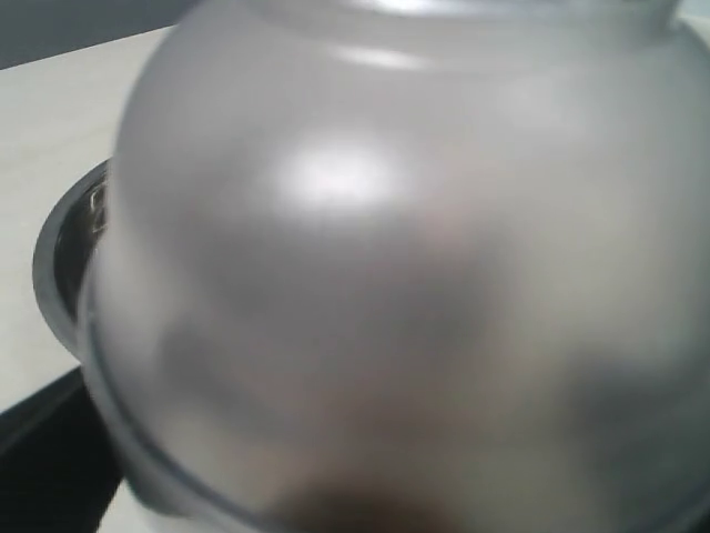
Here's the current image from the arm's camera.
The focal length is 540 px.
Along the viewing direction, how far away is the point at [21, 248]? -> approximately 32.1 centimeters
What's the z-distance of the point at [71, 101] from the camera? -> approximately 47.8 centimeters
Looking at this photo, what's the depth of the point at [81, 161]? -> approximately 40.1 centimeters
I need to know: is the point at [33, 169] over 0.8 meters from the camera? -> no
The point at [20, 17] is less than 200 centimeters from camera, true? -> yes
